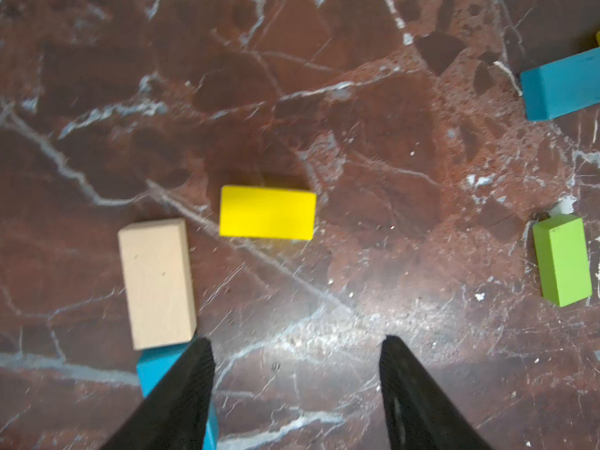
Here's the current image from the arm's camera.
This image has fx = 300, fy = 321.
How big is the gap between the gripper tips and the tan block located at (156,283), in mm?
91 mm
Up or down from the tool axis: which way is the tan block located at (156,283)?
down
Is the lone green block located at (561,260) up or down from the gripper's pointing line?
down
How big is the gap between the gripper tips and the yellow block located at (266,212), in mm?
73 mm
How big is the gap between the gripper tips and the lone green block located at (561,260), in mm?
190 mm
